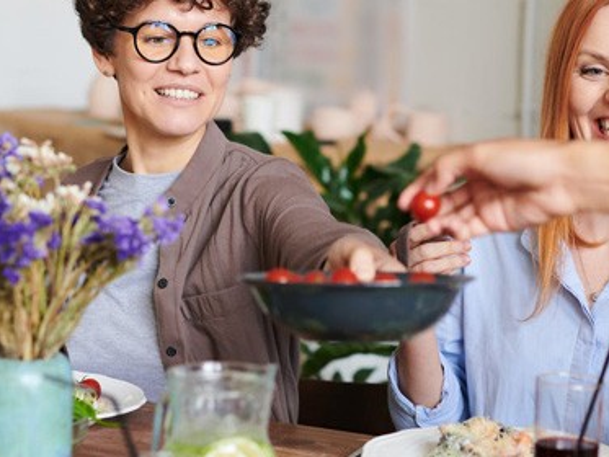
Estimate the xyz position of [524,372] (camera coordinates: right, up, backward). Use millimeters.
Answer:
(348, -228, -2338)

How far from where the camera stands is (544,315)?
2.35 m

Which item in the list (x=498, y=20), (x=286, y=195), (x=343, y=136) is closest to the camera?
(x=286, y=195)

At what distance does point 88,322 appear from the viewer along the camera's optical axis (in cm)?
242

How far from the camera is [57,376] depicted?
162 cm

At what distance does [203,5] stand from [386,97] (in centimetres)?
359

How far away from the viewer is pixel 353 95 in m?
5.68

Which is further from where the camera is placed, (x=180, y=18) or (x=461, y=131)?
(x=461, y=131)

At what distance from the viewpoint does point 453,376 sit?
2.36 metres

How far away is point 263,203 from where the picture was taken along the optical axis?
7.75 ft

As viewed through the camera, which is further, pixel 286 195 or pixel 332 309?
pixel 286 195

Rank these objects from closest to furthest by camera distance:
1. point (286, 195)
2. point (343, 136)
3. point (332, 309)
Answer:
1. point (332, 309)
2. point (286, 195)
3. point (343, 136)

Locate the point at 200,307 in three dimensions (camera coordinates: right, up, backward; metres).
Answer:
(-0.17, -0.13, -2.36)

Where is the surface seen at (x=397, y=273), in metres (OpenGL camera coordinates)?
(0.10, -0.05, -1.65)

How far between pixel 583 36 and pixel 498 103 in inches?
136

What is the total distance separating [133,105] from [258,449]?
1.10 meters

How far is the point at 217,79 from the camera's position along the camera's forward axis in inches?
97.5

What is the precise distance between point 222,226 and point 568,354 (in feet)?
1.93

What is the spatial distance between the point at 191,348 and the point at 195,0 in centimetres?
57

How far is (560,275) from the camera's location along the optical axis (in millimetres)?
2341

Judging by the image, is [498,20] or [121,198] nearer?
[121,198]

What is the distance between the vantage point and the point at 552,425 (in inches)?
65.4

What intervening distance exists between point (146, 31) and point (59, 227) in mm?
914
